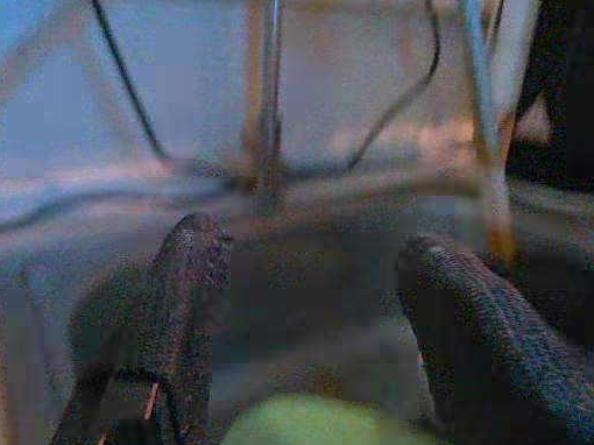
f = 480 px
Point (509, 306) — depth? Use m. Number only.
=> 0.072
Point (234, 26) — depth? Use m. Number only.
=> 0.434
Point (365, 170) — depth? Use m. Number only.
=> 0.594
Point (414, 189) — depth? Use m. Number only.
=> 0.570
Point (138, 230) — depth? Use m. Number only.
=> 0.407
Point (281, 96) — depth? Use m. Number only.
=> 0.498
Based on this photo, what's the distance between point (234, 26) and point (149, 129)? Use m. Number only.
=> 0.123
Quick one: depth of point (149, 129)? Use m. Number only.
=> 0.423
